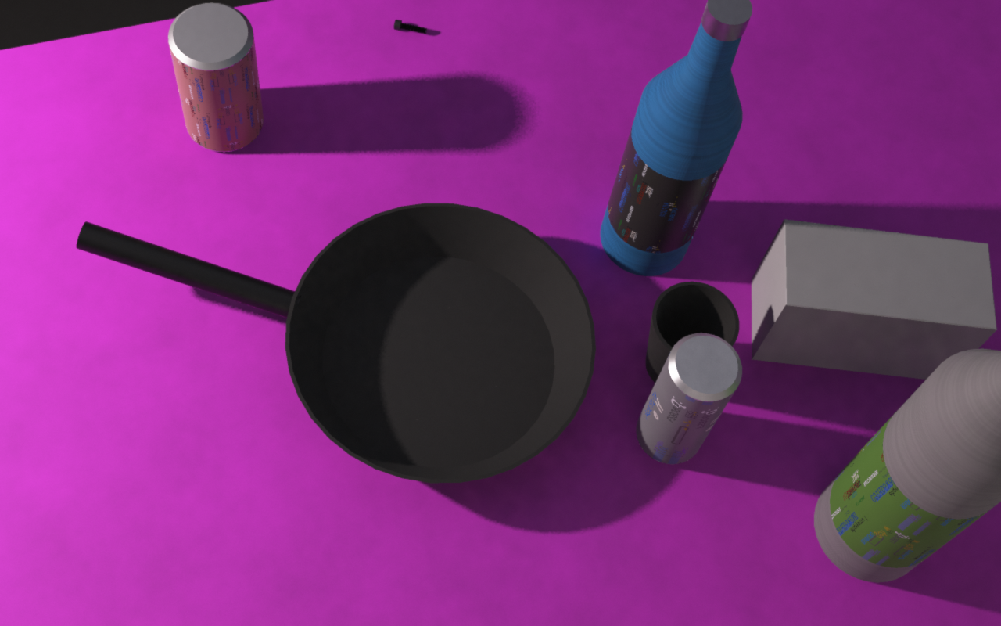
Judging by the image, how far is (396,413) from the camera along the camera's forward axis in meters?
1.039

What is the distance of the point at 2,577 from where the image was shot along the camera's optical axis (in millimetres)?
959

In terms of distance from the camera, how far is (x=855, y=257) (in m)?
1.030

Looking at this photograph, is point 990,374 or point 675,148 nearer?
point 990,374

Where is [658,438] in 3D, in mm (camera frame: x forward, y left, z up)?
(1009, -120, -95)

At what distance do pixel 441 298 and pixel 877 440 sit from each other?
1.201 feet

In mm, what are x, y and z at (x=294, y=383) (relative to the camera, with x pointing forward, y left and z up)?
(999, 155, -53)

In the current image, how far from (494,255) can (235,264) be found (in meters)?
0.213

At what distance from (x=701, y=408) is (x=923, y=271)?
0.228 m

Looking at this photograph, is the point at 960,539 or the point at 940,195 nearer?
the point at 960,539

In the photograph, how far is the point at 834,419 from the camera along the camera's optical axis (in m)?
1.076

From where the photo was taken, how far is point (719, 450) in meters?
1.055

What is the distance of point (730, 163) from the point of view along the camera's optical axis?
118.0 centimetres

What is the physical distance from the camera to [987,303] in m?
1.022

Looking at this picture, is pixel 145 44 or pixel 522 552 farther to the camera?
pixel 145 44

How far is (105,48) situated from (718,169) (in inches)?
21.94

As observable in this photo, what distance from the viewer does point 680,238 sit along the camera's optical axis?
3.514ft
